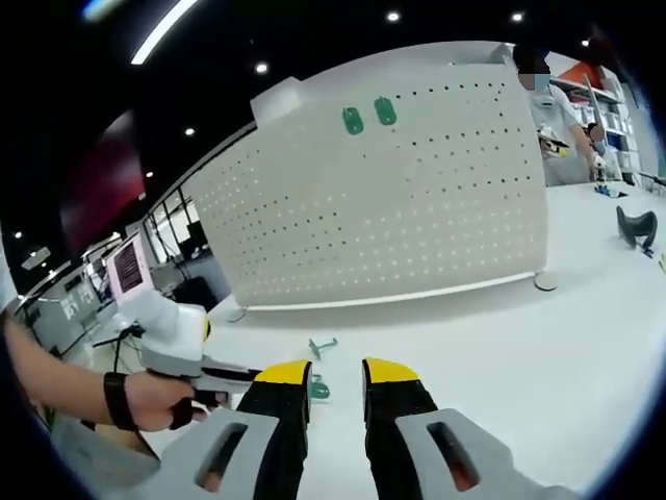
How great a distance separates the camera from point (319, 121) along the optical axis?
0.985 feet

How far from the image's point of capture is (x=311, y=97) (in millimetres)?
2319

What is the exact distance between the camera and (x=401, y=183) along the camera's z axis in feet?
1.009

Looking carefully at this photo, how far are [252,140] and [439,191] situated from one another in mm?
336

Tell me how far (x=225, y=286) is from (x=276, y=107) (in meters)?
2.297

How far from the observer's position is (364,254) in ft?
1.232

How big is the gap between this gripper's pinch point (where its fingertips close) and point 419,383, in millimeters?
56

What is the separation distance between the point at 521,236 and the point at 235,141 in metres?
4.261

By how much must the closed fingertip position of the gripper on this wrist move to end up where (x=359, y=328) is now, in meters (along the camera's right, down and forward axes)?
(0.027, 0.062, 0.222)

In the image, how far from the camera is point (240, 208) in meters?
0.415

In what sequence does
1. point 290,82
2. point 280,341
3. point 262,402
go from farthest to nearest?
point 290,82 > point 280,341 > point 262,402

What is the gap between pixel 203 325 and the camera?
0.567 feet

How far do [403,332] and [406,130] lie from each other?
29.9cm

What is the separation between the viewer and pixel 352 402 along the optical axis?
0.717 ft

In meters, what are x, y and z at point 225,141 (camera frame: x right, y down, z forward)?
(-2.103, -2.200, 3.353)

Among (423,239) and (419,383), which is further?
(423,239)

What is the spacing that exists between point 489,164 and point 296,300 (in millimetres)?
452

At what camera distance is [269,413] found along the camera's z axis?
5.5cm

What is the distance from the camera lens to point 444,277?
0.346 metres

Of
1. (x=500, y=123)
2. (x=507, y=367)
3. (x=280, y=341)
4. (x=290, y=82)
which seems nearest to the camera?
(x=507, y=367)

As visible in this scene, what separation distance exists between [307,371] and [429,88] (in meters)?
0.362

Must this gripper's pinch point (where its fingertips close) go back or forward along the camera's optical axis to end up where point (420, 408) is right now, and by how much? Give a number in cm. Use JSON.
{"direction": "back", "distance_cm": 6.9}

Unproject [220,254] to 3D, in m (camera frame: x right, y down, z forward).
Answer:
(-0.288, -0.007, 0.491)

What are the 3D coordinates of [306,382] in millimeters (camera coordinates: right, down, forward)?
(-12, 51, 78)

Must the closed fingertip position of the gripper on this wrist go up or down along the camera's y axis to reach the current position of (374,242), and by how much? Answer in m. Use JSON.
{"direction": "up", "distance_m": 0.081}

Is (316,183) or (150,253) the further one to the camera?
(150,253)

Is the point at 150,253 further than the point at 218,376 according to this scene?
Yes
